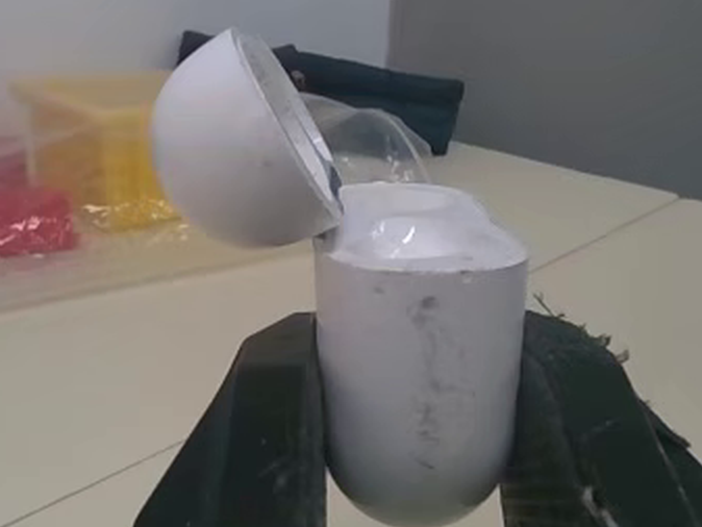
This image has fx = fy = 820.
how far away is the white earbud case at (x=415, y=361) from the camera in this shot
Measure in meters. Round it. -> 0.07 metres.
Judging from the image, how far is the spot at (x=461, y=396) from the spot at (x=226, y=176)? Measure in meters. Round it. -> 0.03 metres.
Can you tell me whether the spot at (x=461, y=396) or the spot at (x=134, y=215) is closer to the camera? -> The spot at (x=461, y=396).
